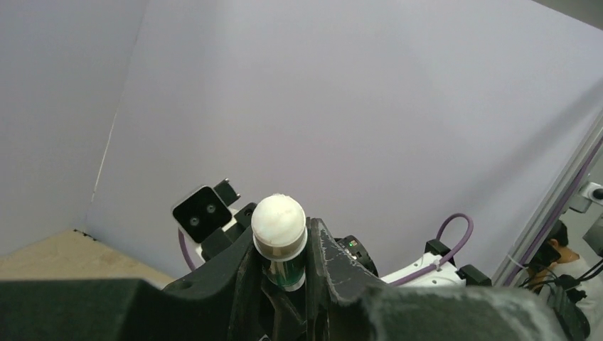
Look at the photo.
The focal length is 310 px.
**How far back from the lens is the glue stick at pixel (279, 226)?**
4.0 inches

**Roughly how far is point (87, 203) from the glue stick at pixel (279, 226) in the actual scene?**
37.1 inches

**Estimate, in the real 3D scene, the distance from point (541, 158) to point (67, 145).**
41.8 inches

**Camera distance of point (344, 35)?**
26.3 inches

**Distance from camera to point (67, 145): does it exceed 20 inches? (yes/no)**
Yes

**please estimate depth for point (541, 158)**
26.2 inches

